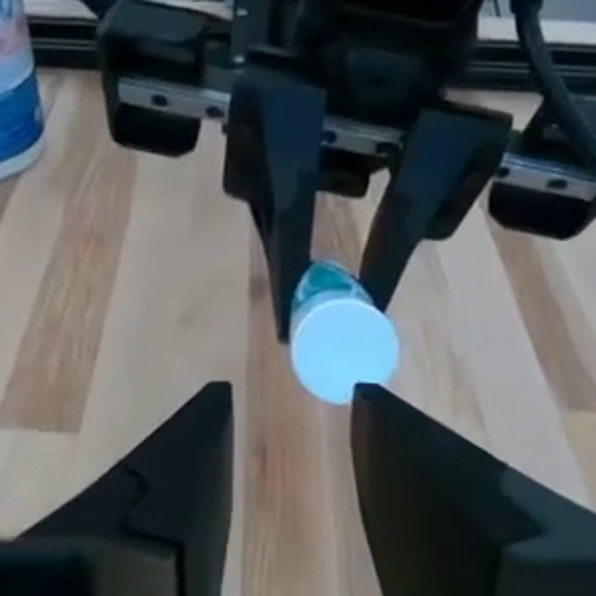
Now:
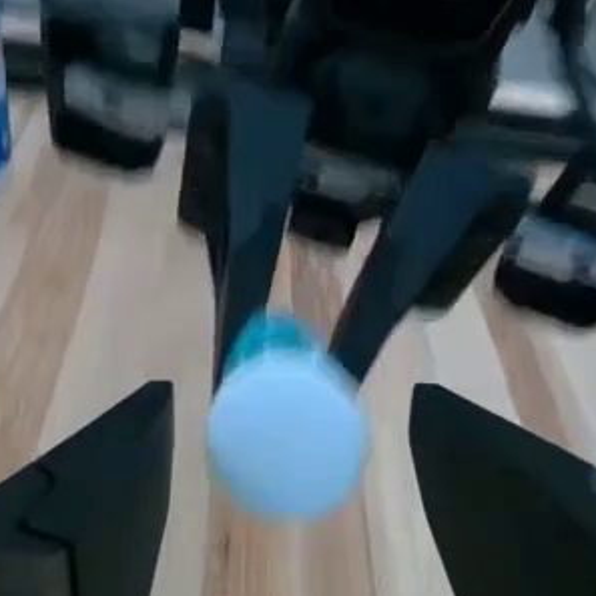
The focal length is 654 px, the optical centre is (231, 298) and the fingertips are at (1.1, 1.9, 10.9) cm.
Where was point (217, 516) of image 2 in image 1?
[254, 422]
